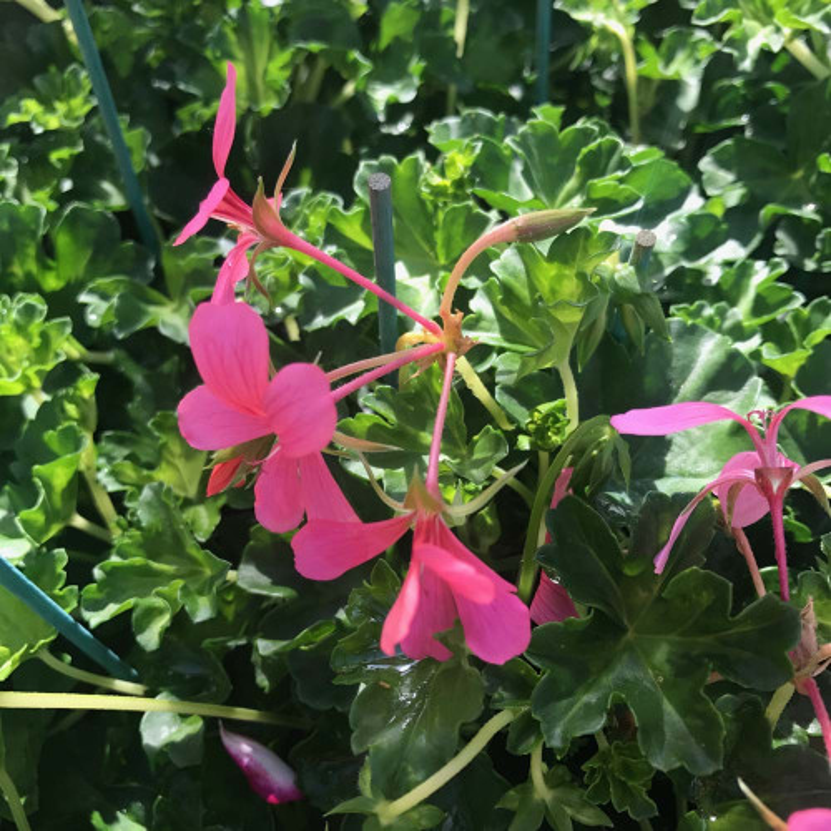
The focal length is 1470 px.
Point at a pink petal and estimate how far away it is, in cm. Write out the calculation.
Pixel: (675, 419)
Edges: (610, 422), (747, 419)
Span in pixels = √((747 − 610)² + (422 − 419)²) = 137 px
True span ≈ 2.7 cm
Distance from the camera = focal length × true span ÷ span in pixels = 1470 × 2.7 ÷ 137 = 29.0 cm
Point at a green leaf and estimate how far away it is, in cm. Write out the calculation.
Pixel: (649, 647)
Edges: (542, 560), (775, 687)
Span in pixels = √((775 − 542)² + (687 − 560)²) = 265 px
True span ≈ 5.4 cm
Distance from the camera = focal length × true span ÷ span in pixels = 1470 × 5.4 ÷ 265 = 30.0 cm
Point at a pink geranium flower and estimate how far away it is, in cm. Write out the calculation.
Pixel: (261, 416)
Edges: (201, 304), (318, 516)
Span in pixels = √((318 − 201)² + (516 − 304)²) = 242 px
True span ≈ 4.3 cm
Distance from the camera = focal length × true span ÷ span in pixels = 1470 × 4.3 ÷ 242 = 26.1 cm
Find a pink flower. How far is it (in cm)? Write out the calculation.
Pixel: (422, 585)
Edges: (304, 526), (529, 639)
Span in pixels = √((529 − 304)² + (639 − 526)²) = 252 px
True span ≈ 4.7 cm
Distance from the camera = focal length × true span ÷ span in pixels = 1470 × 4.7 ÷ 252 = 27.4 cm
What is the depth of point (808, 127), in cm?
44.5
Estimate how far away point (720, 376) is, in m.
0.368
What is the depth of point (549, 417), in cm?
34.2
